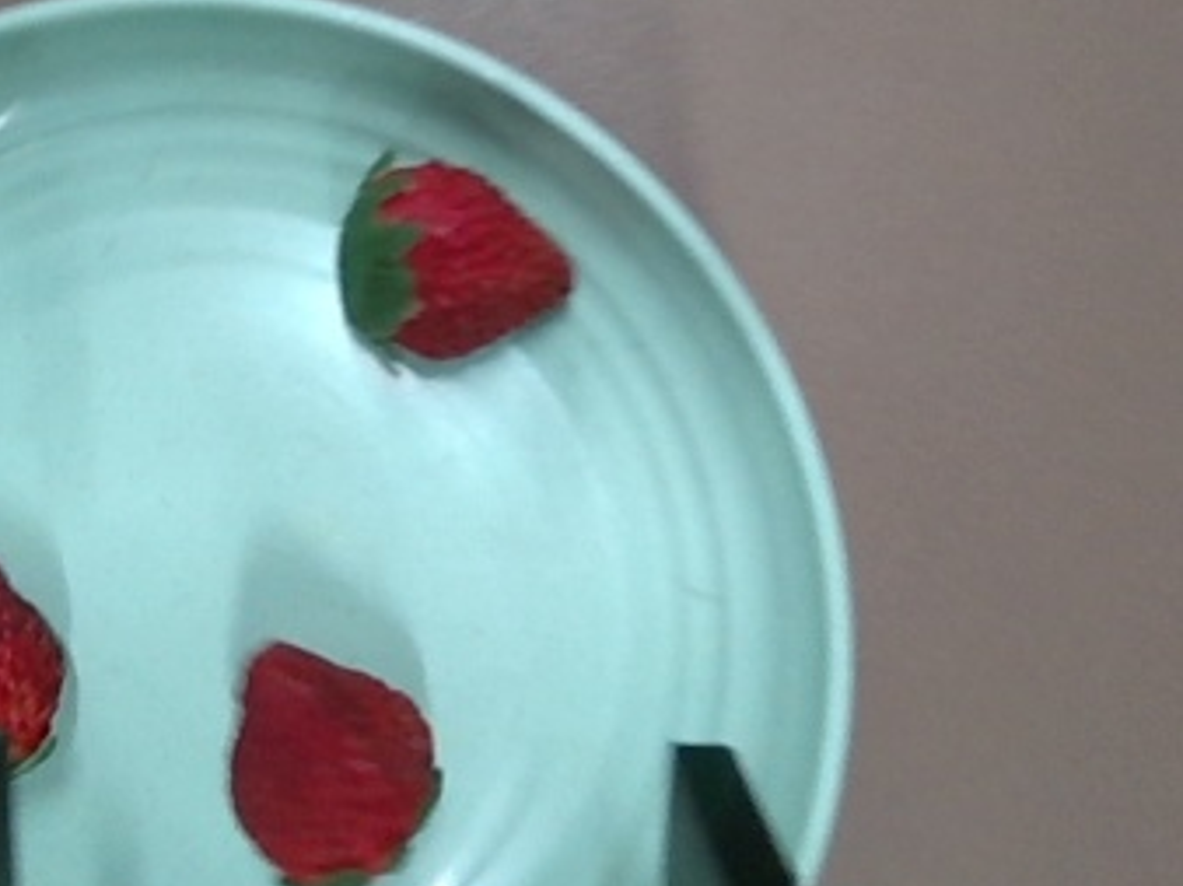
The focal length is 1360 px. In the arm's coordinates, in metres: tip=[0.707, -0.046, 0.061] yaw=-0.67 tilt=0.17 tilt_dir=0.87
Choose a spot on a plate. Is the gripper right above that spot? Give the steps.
Plate: at (96, 348)
Where the gripper would land: (354, 766)
Error right in the image ≈ -0.043 m
Error up in the image ≈ 0.064 m
Image right, in the arm's axes = (cos(yaw), sin(yaw)) = (cos(-0.67), sin(-0.67)) = (0.784, -0.621)
Image up, in the arm's axes = (-sin(yaw), cos(yaw)) = (0.621, 0.784)
Move = error right × image right + error up × image up = -0.043 × (0.784, -0.621) + 0.064 × (0.621, 0.784) = (0.006, 0.077) m
Goal = tip + move = (0.707, -0.046) + (0.006, 0.077) = (0.713, 0.031) m
Length of the move = √(0.006² + 0.077²) = 0.077 m
Lined up (within 0.02 m)? 0.077 ≥ 0.02, so no
